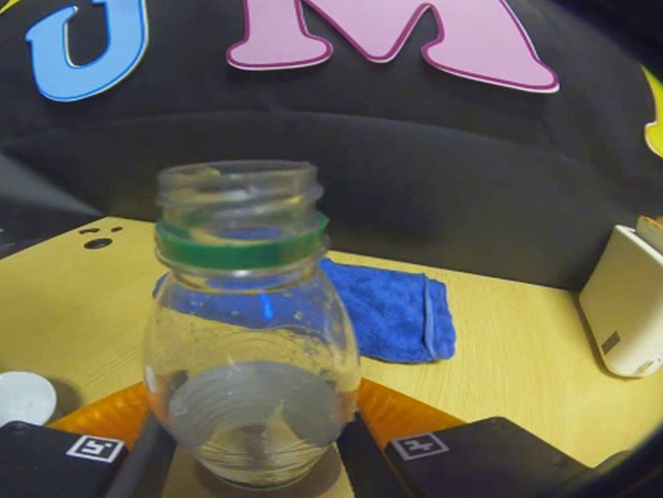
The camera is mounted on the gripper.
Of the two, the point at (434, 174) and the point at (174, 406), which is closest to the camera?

the point at (174, 406)

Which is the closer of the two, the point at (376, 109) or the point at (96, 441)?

the point at (96, 441)

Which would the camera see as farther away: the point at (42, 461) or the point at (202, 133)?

the point at (202, 133)

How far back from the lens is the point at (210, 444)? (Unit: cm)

~6.9 centimetres

